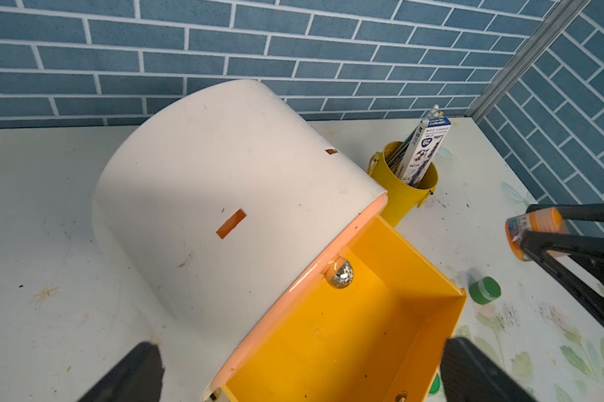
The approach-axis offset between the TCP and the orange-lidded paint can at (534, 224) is 14.1 cm.
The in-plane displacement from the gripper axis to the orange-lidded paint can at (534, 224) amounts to 18.0 cm right and 6.7 cm down.
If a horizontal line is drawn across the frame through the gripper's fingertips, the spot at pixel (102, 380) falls below it.
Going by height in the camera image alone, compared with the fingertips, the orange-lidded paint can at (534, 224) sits higher.
